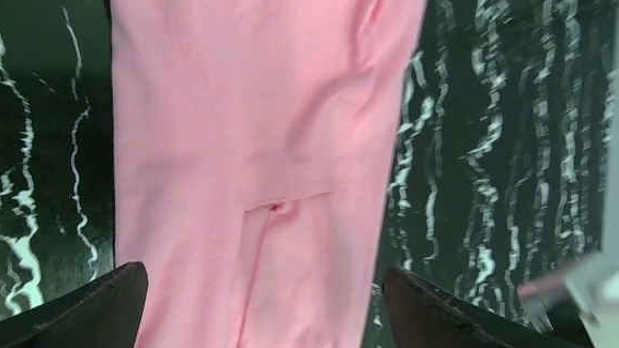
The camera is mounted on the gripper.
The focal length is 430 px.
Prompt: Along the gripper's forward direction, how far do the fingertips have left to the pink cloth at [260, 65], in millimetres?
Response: The forward offset of the pink cloth at [260, 65] from the gripper's fingertips along the gripper's pointing direction is 208 millimetres.

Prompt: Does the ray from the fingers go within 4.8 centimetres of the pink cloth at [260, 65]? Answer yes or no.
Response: Yes.

